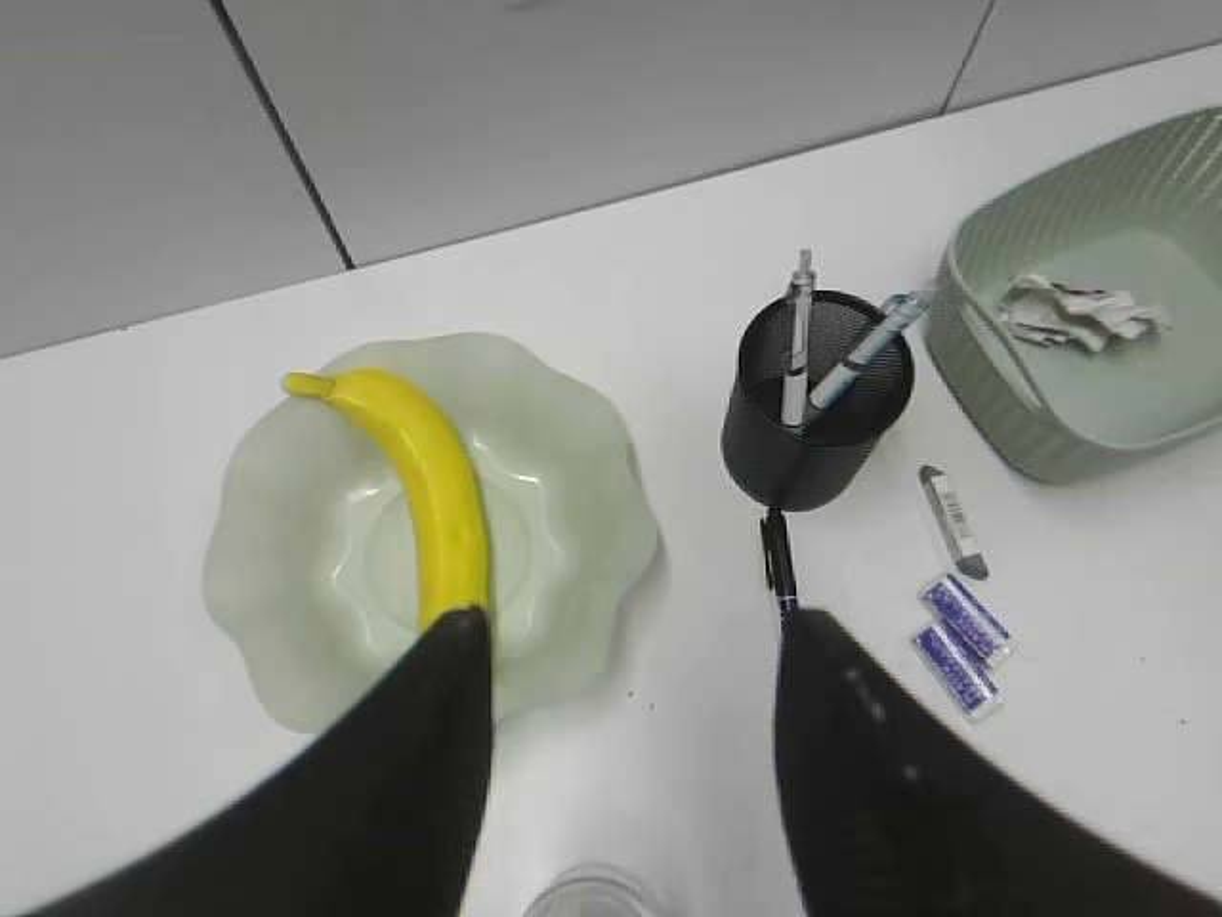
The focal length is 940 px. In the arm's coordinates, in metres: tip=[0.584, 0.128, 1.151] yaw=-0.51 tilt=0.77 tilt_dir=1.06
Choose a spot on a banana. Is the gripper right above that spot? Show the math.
Banana: pixel (375, 400)
Spot straight below the gripper: (616, 793)
Error right in the image ≈ -0.128 m
Error up in the image ≈ 0.186 m
Image right, in the arm's axes = (cos(yaw), sin(yaw)) = (cos(-0.51), sin(-0.51)) = (0.873, -0.488)
Image up, in the arm's axes = (-sin(yaw), cos(yaw)) = (0.488, 0.873)
Move = error right * image right + error up * image up = -0.128 * (0.873, -0.488) + 0.186 * (0.488, 0.873) = (-0.021, 0.225) m
Target = tip + move = (0.584, 0.128) + (-0.021, 0.225) = (0.563, 0.353) m
Distance to move = sqrt((-0.021)^2 + 0.225^2) = 0.226 m
Lined up (within 0.02 m)? 0.226 >= 0.02, so no
